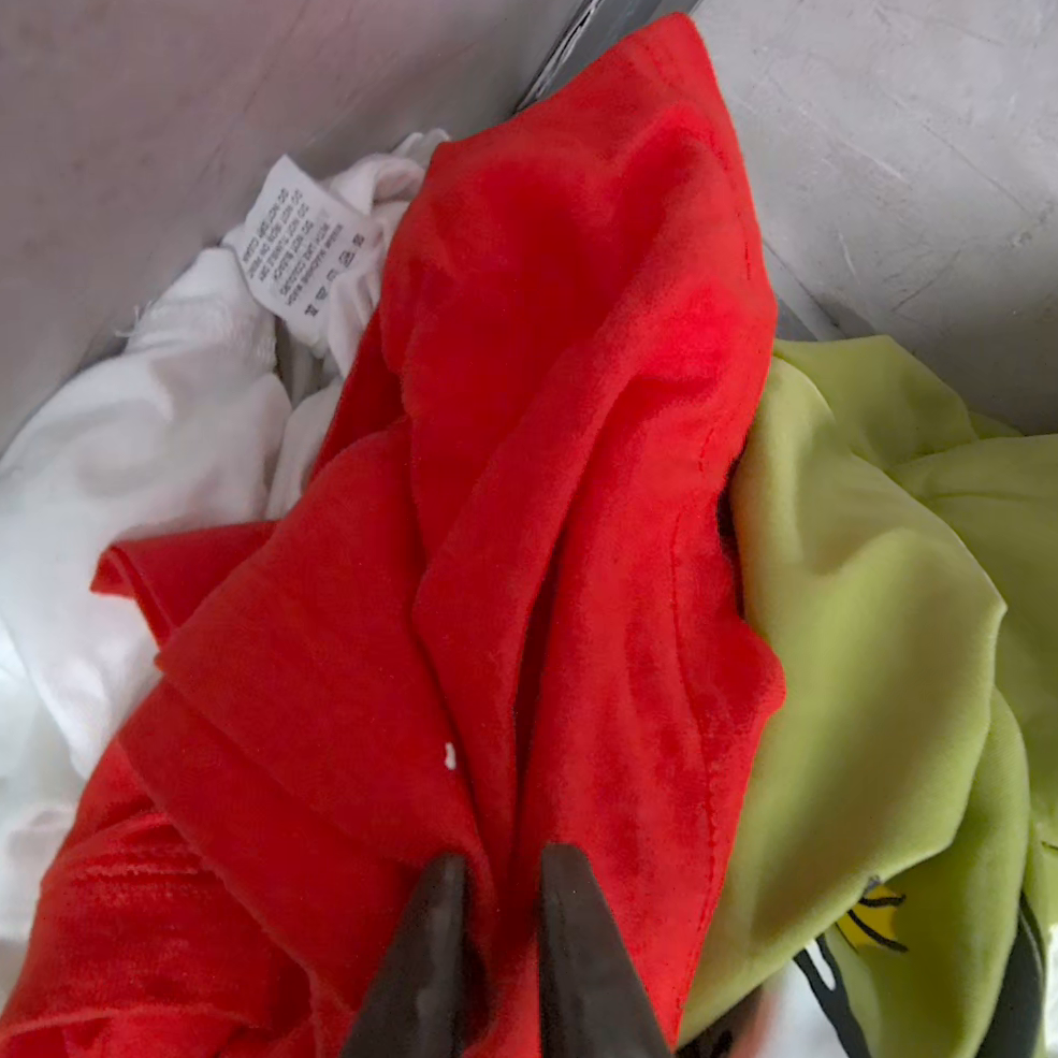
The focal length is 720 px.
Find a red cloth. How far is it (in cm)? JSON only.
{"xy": [475, 666], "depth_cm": 9.8}
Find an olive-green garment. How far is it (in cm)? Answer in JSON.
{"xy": [1026, 608], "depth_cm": 18.0}
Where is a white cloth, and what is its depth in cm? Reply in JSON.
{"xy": [153, 451], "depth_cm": 14.0}
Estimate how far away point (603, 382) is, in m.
0.113
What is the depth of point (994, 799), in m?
0.119
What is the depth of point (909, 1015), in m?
0.112
